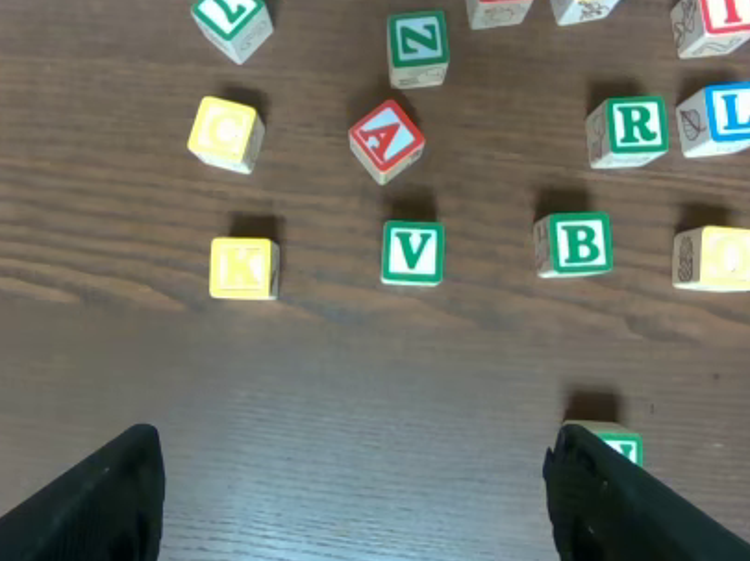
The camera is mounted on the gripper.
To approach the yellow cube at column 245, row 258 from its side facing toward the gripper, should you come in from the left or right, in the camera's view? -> right
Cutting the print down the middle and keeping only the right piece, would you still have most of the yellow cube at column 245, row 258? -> no
